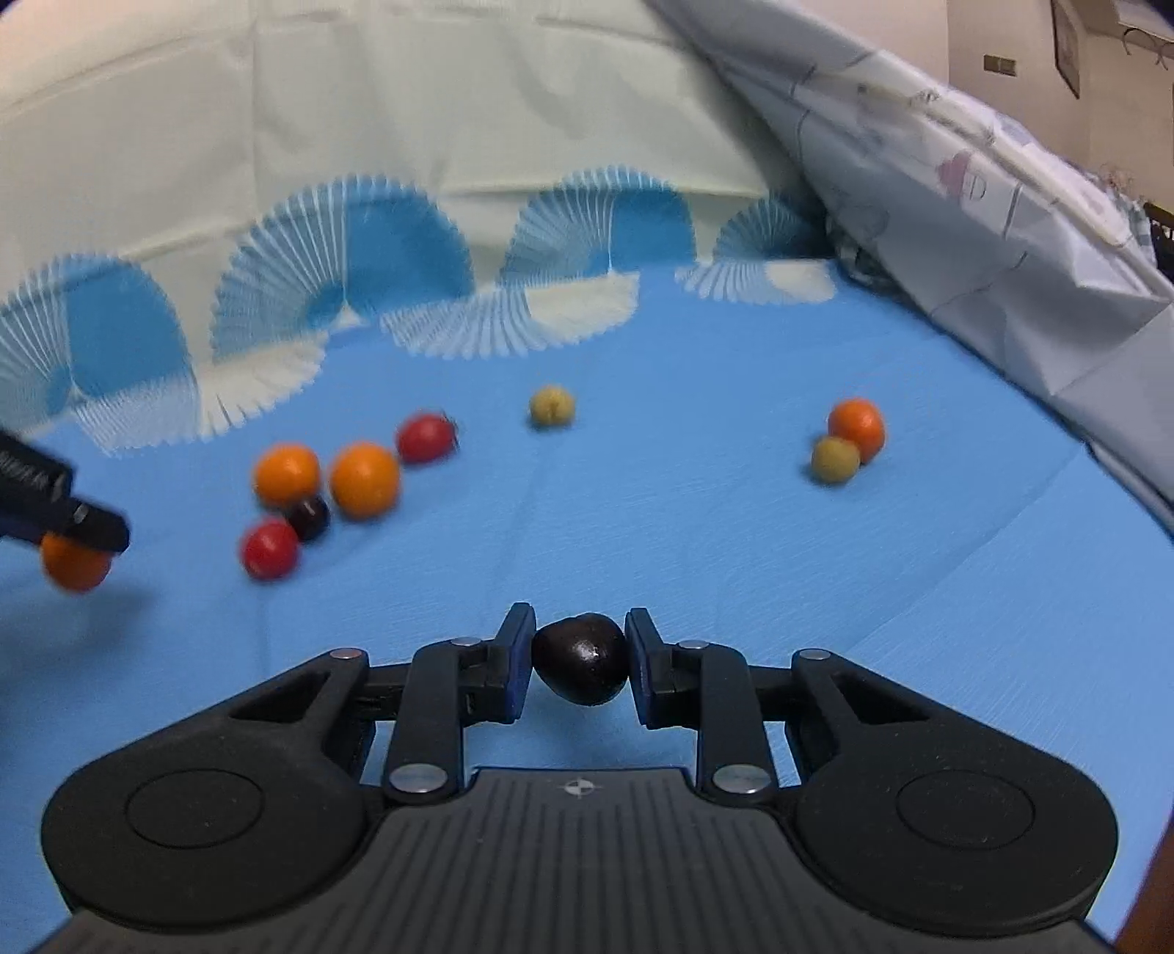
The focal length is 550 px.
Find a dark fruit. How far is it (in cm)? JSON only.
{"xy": [580, 654], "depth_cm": 12.4}
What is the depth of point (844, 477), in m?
0.29
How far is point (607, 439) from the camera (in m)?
0.33
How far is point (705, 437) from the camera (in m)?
0.33
